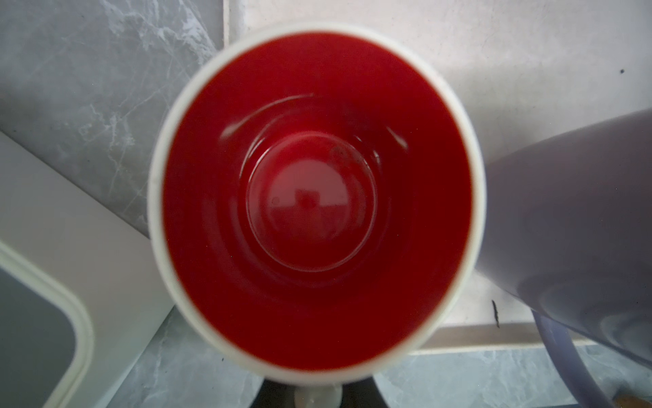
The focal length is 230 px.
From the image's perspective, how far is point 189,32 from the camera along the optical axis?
0.451ft

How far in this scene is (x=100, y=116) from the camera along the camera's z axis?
0.135 meters

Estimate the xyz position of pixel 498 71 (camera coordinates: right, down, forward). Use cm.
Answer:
(11.4, -7.6, 14.4)

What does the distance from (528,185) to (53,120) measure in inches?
9.88

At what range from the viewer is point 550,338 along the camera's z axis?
114 mm

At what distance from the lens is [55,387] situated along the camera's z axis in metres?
0.077

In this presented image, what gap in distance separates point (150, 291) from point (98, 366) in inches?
1.20

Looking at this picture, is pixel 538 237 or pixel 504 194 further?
pixel 504 194

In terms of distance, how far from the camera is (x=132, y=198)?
136 millimetres

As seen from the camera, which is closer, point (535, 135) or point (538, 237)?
point (538, 237)

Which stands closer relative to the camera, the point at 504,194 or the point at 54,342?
the point at 54,342

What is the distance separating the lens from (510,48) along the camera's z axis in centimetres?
14.5

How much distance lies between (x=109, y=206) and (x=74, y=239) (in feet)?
0.141

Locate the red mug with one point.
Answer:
[318,197]

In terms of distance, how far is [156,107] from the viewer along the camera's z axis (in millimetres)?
136

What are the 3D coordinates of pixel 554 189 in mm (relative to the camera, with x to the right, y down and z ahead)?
(89, -4, 86)

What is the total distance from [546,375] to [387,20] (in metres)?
0.235

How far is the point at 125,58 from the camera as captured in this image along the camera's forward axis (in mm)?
136
